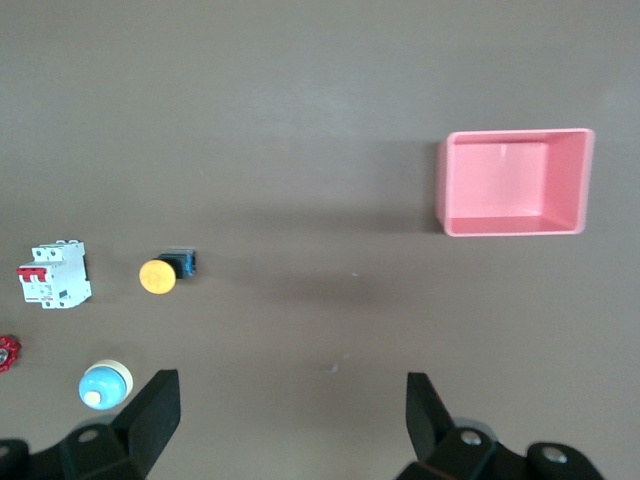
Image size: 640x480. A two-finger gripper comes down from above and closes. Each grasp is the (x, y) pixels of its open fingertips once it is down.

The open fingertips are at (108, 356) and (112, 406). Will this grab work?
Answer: Yes

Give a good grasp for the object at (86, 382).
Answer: [[85, 361], [132, 400]]

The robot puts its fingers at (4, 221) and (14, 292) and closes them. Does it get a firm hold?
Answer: No

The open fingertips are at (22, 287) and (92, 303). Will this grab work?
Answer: Yes

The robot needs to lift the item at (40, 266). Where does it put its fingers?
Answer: [[38, 242], [58, 311]]

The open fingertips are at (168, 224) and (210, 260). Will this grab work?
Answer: No

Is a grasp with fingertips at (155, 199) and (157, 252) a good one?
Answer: No

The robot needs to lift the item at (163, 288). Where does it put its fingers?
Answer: [[152, 248], [183, 290]]

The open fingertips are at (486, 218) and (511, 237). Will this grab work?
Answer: No

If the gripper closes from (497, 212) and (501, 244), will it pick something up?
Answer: Yes

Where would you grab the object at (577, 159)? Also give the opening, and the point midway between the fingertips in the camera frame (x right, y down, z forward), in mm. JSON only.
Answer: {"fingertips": [[510, 241], [512, 214]], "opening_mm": 32, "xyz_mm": [219, -15, 446]}

